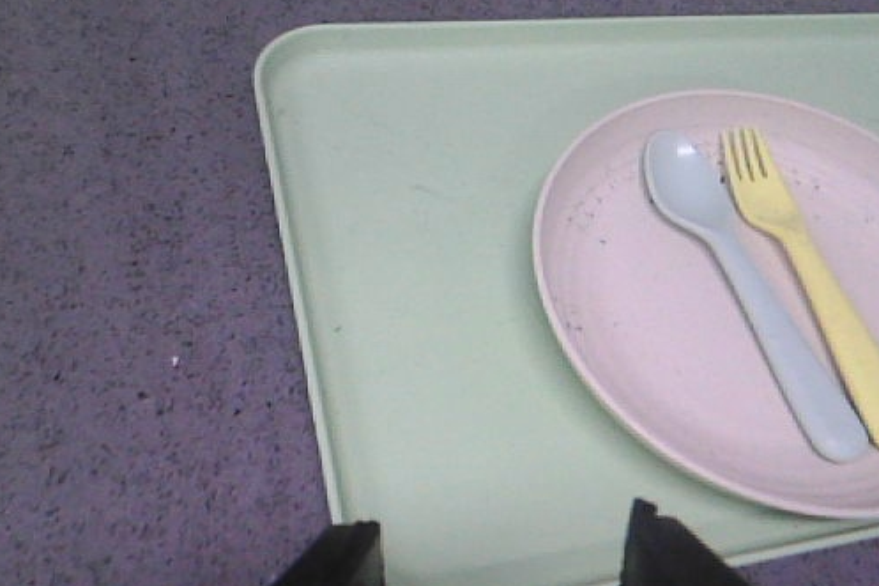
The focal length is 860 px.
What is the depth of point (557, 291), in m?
0.324
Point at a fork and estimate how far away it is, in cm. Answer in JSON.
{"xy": [761, 195], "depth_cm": 38.1}
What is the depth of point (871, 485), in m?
0.311
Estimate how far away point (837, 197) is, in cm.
39.0
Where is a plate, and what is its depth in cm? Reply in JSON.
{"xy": [644, 314], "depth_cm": 34.3}
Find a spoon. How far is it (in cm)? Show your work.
Position in the image: (690, 199)
Opposite edges: (653, 137), (861, 455)
Size in pixels = √((861 − 653)² + (455 − 137)²) = 380 px
True size ≈ 15.7 cm
Depth = focal length × true size / size in pixels = 860 × 15.7 / 380 = 35.5 cm
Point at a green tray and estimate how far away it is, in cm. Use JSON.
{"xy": [416, 137], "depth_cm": 37.1}
